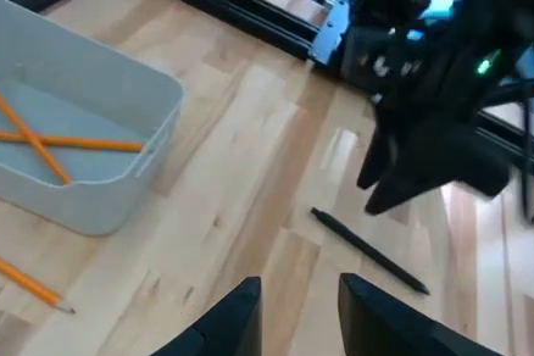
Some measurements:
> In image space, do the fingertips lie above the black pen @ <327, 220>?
no
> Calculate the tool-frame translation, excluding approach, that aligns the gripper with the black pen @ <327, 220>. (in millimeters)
right: 55; down: 79
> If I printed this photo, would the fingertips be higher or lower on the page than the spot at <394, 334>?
higher
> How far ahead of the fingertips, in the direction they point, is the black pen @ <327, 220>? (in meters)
0.284
